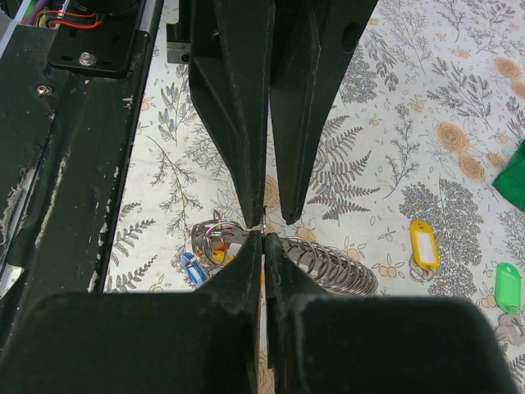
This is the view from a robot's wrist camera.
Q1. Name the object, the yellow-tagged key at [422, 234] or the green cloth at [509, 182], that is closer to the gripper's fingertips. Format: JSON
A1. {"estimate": "yellow-tagged key"}

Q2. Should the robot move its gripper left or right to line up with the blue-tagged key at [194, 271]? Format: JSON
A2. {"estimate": "left"}

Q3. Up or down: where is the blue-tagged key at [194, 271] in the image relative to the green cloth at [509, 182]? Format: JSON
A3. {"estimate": "down"}

